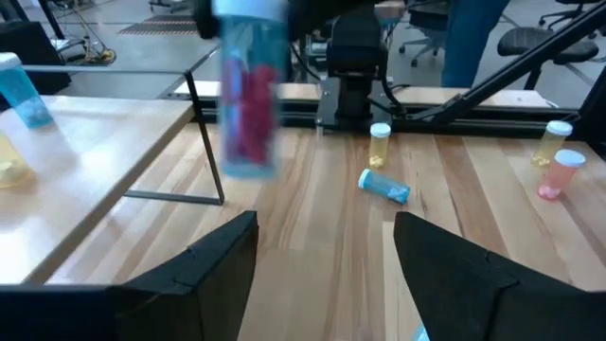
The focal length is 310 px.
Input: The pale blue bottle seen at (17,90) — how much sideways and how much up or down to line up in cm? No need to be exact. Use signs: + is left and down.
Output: (+27, -3)
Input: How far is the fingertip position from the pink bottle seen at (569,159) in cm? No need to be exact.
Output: 38
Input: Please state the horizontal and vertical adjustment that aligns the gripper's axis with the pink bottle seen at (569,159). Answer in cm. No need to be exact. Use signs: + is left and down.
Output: (-29, +5)
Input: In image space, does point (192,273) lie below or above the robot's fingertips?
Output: below
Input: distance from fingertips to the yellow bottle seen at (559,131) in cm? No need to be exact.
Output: 44
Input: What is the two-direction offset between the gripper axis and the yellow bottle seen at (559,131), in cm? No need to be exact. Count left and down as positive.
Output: (-32, +3)
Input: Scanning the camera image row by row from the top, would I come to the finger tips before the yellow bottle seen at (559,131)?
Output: no
